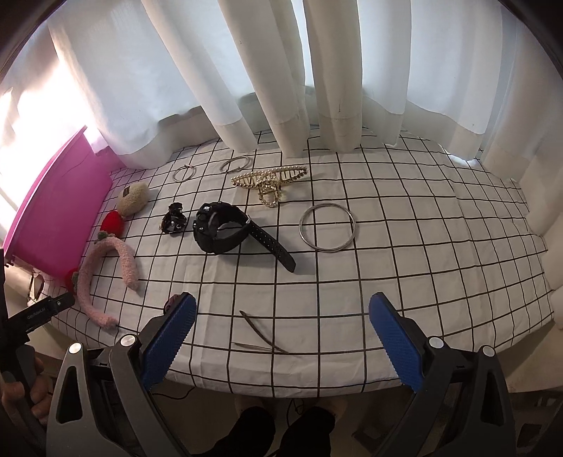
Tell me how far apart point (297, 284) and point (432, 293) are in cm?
16.1

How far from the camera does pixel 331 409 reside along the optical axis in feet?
2.068

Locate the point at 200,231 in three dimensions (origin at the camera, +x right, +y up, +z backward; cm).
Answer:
(-9.4, 0.9, -23.3)

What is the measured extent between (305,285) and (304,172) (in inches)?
6.65

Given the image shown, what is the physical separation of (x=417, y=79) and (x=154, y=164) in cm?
56.6

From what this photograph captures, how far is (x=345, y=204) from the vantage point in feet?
0.932

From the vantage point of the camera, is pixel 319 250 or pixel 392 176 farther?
pixel 392 176

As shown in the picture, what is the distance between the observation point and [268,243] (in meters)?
0.258

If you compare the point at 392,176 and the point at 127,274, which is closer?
the point at 127,274

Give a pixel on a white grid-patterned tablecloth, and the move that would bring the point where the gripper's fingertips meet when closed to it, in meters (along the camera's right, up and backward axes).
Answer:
[405, 246], offset (0.151, 0.028, -0.110)

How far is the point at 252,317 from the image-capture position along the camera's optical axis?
225 mm

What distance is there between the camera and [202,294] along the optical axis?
0.246 m

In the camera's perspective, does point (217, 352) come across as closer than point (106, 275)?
Yes

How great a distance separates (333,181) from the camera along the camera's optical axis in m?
0.308

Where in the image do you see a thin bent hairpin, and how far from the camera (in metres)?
(261,335), 0.212 metres

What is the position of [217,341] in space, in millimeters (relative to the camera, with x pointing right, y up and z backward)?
(-73, -113, -214)

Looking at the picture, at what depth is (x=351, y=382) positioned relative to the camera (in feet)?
0.571

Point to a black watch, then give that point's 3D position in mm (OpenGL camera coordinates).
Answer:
(225, 229), at (-78, 14, -291)

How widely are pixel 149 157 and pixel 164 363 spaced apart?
462mm

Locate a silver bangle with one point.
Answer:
(328, 227)

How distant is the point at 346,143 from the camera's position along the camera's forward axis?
32.1cm
